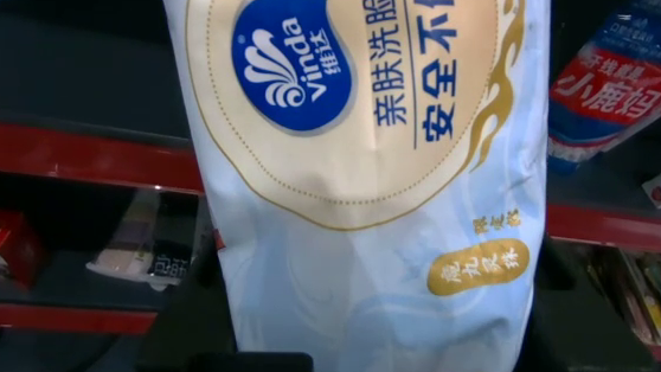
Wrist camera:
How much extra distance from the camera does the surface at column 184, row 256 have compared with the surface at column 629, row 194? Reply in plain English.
About 20.5cm further away.
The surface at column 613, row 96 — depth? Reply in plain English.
Roughly 37.8cm.
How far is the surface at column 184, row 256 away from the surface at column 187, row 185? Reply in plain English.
It comes to 35.8cm.
